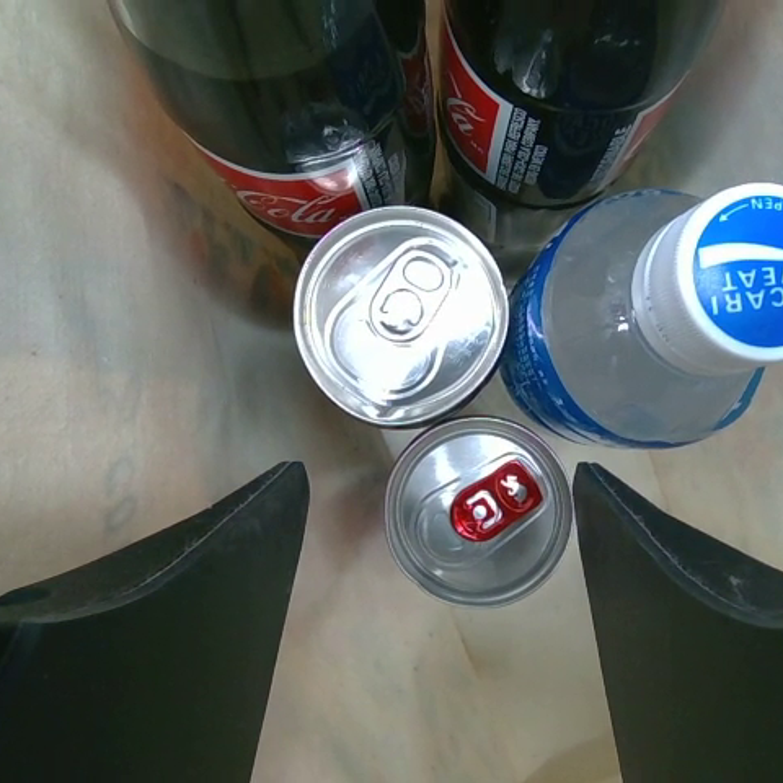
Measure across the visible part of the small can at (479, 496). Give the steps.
Real span ≈ 5.0 cm
Edges: (479, 418), (479, 606)
Apparent span = 606 − 418 = 188 px
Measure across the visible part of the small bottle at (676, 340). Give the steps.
Real span ≈ 5.8 cm
Edges: (669, 191), (681, 444)
Apparent span = √((681 − 669)² + (444 − 191)²) = 253 px
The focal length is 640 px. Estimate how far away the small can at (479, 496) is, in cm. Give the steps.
Depth = focal length × real span / apparent span = 640 × 5.0 / 188 = 17.0 cm
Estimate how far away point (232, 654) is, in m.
0.104
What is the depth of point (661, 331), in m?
0.113
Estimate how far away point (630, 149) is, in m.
0.162
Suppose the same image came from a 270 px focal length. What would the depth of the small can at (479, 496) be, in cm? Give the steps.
Depth = focal length × real span / apparent span = 270 × 5.0 / 188 = 7.2 cm
